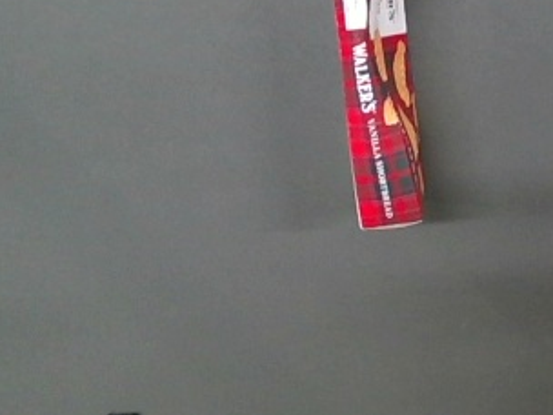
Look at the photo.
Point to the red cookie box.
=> (375, 57)
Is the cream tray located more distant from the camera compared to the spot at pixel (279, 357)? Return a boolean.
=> No cream tray in this image.
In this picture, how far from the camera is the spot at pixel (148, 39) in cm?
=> 55.8 cm.
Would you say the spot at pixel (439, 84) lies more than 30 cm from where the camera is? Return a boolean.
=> True
